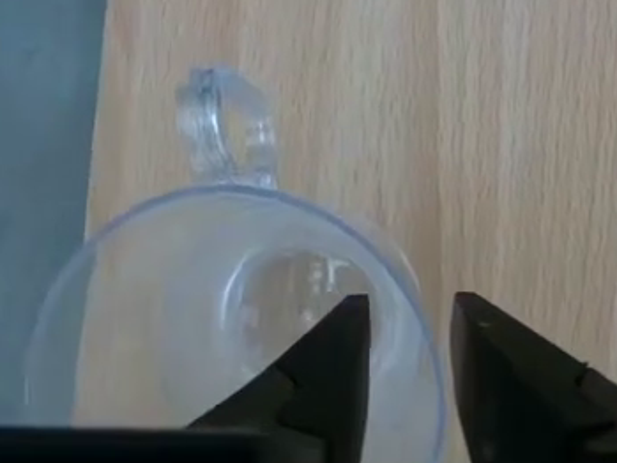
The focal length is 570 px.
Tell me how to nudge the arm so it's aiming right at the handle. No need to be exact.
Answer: 6 cm left / 3 cm up
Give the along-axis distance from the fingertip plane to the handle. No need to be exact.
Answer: 9 cm
